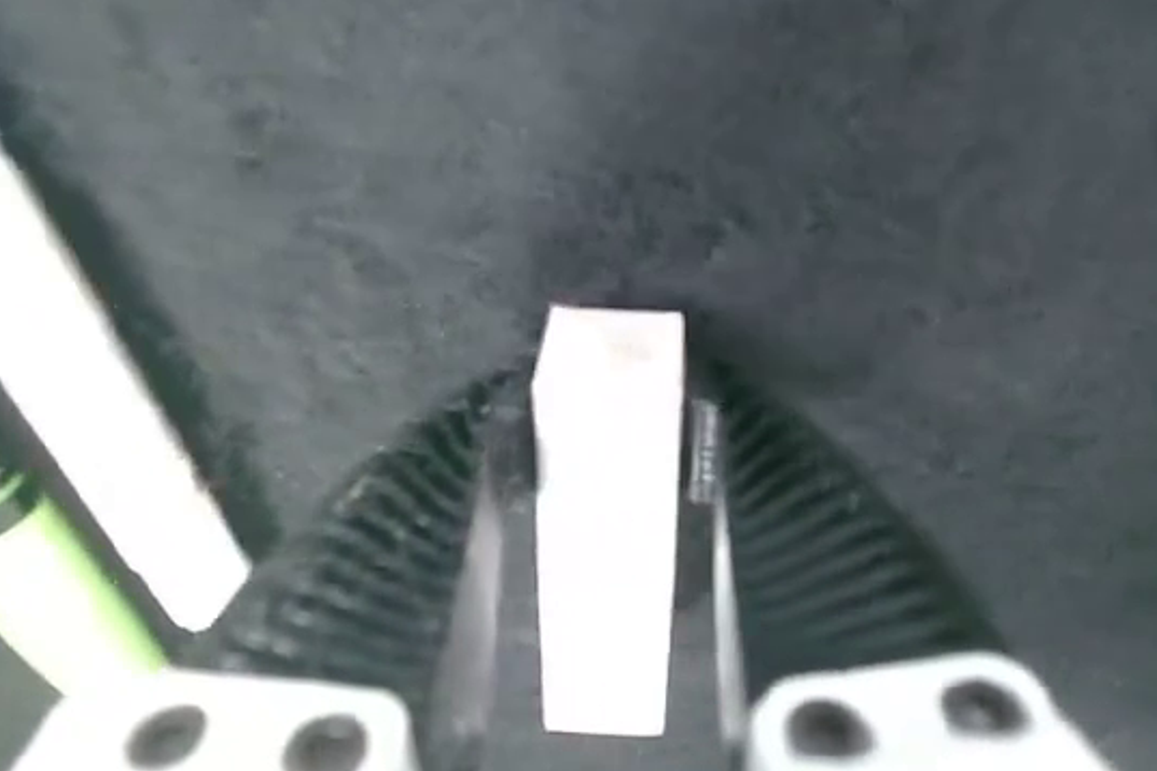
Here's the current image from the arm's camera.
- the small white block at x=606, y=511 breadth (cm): 1.8
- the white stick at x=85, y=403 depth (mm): 122
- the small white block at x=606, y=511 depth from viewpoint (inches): 4.8
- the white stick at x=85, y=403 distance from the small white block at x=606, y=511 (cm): 6.6
